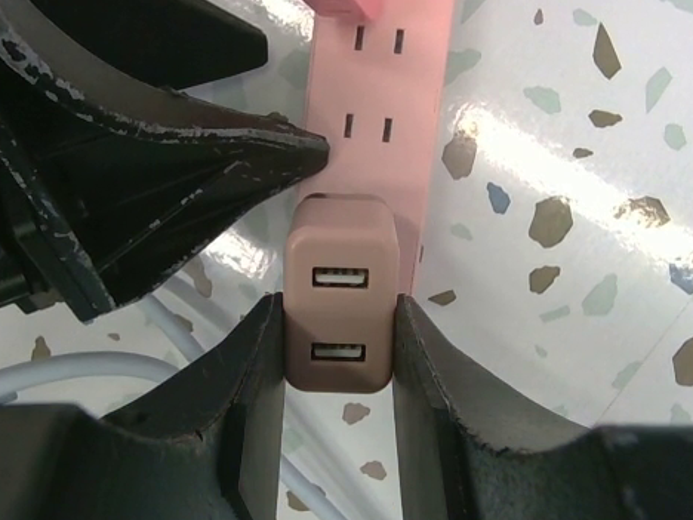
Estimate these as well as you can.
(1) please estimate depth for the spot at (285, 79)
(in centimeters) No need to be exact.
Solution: 22 centimeters.
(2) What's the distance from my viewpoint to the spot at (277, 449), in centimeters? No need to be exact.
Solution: 12 centimeters.
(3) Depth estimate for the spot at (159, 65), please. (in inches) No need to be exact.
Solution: 7 inches.
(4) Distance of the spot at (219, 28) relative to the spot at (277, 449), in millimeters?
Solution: 135 millimeters.
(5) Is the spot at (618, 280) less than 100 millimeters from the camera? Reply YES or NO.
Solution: NO.
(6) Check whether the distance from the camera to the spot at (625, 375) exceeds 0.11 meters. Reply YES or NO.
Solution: YES.
